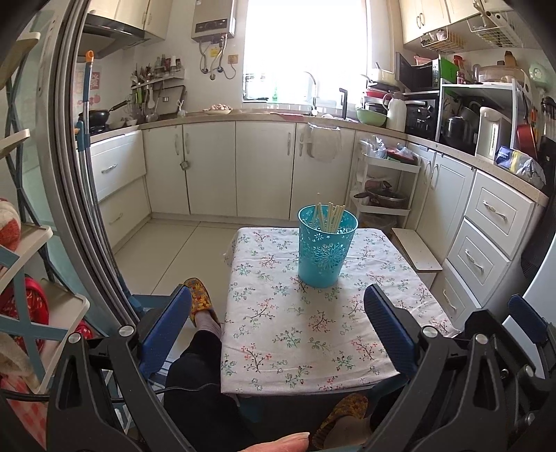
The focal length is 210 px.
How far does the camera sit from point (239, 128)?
120.7 centimetres

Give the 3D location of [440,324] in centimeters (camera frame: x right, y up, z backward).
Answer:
(36.7, -22.1, -33.5)

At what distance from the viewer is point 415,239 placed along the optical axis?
99.0 cm

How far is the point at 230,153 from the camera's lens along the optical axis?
4.215ft

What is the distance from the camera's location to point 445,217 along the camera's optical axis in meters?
0.798

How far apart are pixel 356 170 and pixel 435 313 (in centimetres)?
108.5

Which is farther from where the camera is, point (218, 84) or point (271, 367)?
point (218, 84)

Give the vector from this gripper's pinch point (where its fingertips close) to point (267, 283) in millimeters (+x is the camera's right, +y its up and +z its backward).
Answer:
(-21, -99, -350)

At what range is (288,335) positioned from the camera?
1.182 ft

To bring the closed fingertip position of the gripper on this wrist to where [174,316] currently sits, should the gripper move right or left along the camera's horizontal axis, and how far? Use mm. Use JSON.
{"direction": "left", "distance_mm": 48}

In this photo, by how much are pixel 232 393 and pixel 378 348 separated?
26.9cm

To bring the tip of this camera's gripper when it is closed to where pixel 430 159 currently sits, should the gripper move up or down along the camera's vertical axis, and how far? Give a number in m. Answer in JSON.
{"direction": "up", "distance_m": 0.395}

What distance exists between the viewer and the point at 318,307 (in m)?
0.422

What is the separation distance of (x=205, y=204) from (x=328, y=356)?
136.1 cm

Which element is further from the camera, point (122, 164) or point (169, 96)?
point (169, 96)

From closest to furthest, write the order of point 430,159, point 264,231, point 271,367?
1. point 271,367
2. point 264,231
3. point 430,159

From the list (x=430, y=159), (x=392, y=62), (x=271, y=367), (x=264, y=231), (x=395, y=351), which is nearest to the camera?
(x=395, y=351)

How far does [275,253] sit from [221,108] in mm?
1222

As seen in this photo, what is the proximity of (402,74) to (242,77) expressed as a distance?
4.195ft

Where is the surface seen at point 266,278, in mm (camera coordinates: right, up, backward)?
(-24, -125, -495)

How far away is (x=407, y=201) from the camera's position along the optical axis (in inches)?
44.47

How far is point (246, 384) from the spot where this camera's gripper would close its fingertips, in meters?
0.254

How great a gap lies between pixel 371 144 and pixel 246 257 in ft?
3.107

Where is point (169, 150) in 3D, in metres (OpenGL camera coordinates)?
(-0.740, 0.521, -1.273)

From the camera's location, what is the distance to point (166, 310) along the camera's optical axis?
3.21 inches

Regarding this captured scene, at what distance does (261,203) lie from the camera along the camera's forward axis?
144.7 cm

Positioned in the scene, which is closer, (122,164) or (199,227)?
(122,164)
